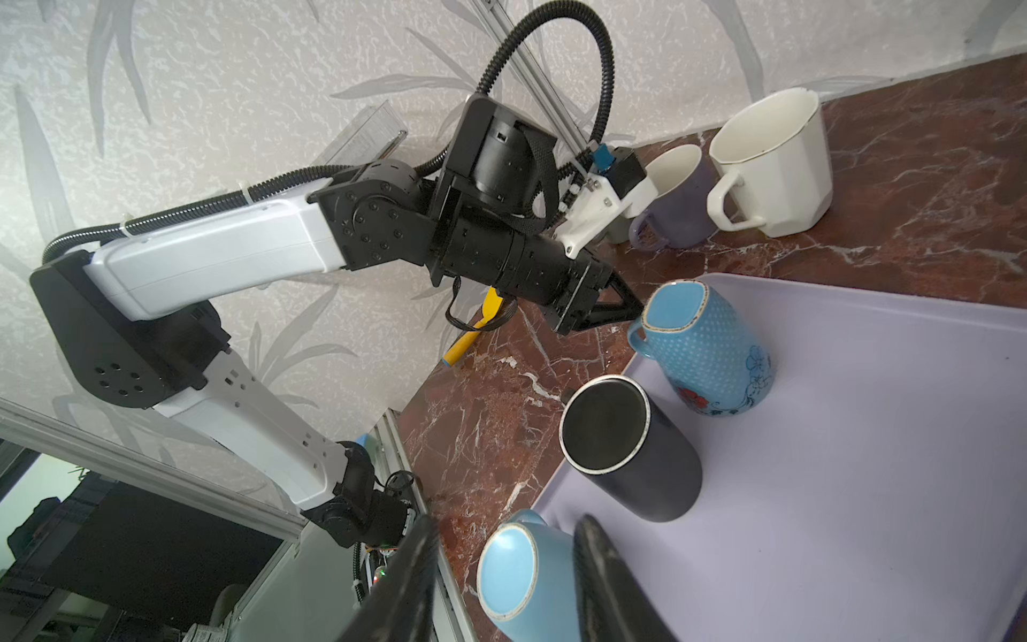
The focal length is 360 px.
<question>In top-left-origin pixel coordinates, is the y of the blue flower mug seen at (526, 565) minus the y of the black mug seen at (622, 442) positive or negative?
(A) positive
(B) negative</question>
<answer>(A) positive</answer>
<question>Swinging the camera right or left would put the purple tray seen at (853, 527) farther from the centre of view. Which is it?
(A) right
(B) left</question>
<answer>(B) left</answer>
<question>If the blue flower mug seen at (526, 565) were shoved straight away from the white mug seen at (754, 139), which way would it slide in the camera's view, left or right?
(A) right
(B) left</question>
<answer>(B) left</answer>
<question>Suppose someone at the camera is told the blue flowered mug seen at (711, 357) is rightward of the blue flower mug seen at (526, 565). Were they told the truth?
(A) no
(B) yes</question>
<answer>(B) yes</answer>
